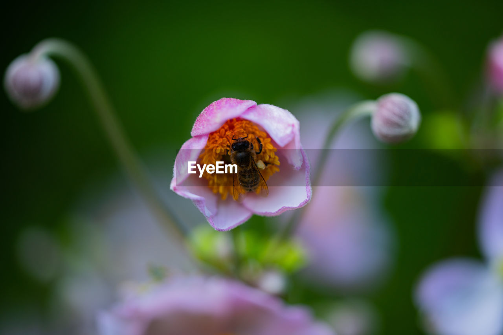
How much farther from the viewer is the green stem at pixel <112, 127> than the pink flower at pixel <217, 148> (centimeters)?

about 3.5 cm

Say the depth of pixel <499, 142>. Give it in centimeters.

about 27.1 cm

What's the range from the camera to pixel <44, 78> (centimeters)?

about 21.5 cm

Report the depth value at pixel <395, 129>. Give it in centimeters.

about 19.7 cm

